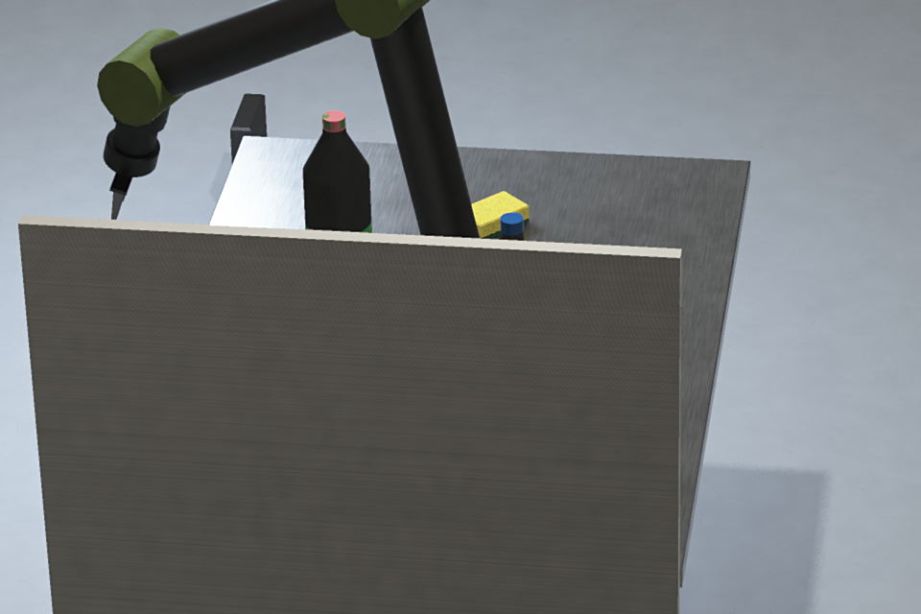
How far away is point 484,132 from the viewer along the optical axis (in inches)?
291.12

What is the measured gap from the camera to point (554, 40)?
769.5 centimetres

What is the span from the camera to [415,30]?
5.080 m

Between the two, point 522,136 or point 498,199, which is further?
point 522,136

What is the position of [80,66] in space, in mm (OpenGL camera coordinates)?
(-702, 444, -7648)

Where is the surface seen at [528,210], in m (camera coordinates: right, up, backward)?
(0.094, 0.134, -5.744)

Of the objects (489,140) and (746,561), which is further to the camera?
(489,140)

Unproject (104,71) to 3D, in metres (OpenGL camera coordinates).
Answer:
(-0.455, 0.300, -5.282)

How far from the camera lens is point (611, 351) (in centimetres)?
468.6

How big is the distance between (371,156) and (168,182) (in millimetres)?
1390

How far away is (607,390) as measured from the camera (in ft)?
15.465

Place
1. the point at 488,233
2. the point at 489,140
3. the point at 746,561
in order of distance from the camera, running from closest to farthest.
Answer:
the point at 488,233 < the point at 746,561 < the point at 489,140

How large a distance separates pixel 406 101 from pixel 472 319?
1.656 ft

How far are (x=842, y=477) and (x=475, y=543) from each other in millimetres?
1668

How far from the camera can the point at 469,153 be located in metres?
5.929

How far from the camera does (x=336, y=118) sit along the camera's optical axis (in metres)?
5.375

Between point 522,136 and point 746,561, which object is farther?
point 522,136

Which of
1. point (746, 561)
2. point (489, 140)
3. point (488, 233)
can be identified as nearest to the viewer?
point (488, 233)

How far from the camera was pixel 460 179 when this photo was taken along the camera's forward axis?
5173mm

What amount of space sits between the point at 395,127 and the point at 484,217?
1.948ft

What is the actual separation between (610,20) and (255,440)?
10.064ft

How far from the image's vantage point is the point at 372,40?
509.8 centimetres

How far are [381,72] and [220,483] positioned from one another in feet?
1.930
